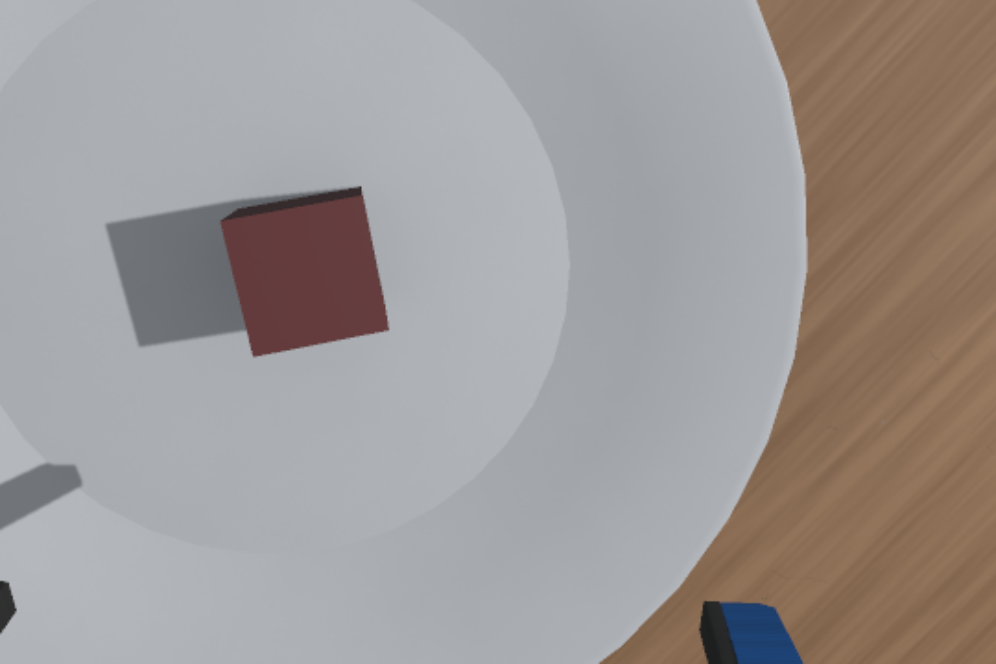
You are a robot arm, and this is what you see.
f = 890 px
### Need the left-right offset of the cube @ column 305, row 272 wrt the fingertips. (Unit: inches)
left by 0.9

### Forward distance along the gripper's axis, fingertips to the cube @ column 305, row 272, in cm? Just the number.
8.1

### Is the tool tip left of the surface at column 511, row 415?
yes

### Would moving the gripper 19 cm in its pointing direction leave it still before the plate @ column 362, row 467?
no

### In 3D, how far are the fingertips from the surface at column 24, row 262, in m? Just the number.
0.135

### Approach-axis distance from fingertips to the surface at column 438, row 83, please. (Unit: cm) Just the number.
12.4

